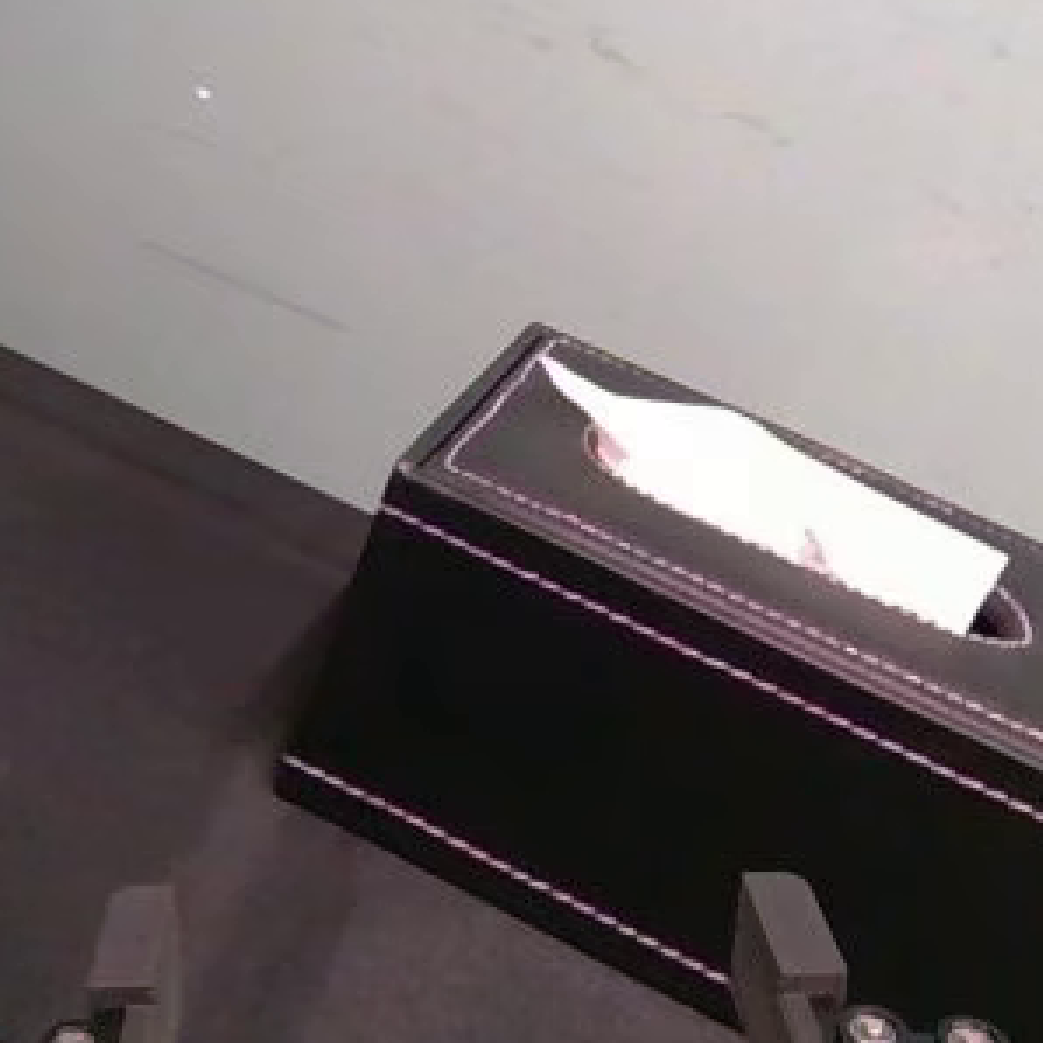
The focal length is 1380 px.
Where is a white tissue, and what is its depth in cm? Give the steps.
Location: (701, 460)
Edges: (571, 401), (993, 589)
Size in pixels = √((993 − 571)² + (589 − 401)²) = 462 px
Real size ≈ 10.7 cm
Distance = focal length × real size ÷ size in pixels = 1380 × 10.7 ÷ 462 = 32.0 cm
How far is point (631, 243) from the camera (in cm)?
66.9
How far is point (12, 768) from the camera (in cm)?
31.9
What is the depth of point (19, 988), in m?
0.27
